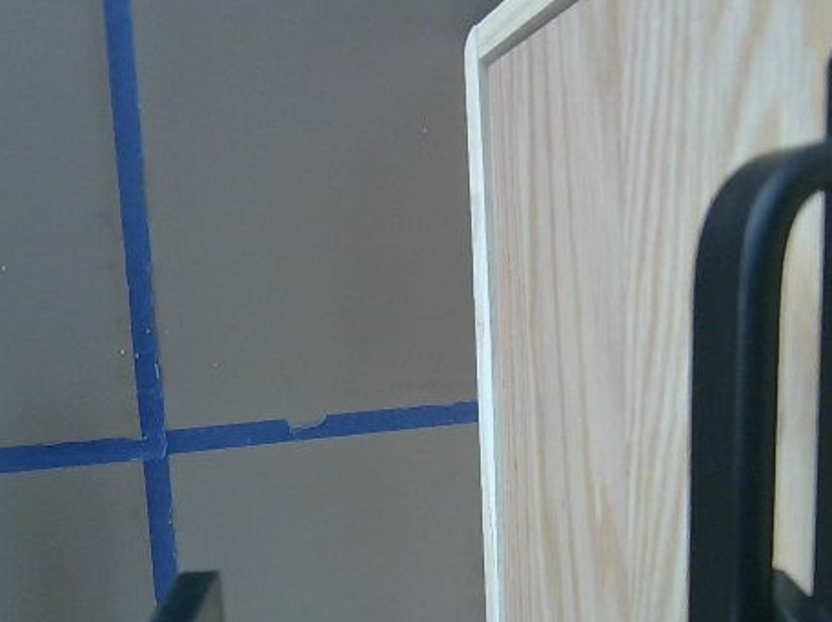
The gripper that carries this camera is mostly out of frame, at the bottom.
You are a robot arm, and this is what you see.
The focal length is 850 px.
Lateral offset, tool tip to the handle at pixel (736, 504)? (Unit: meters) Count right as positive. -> 0.037
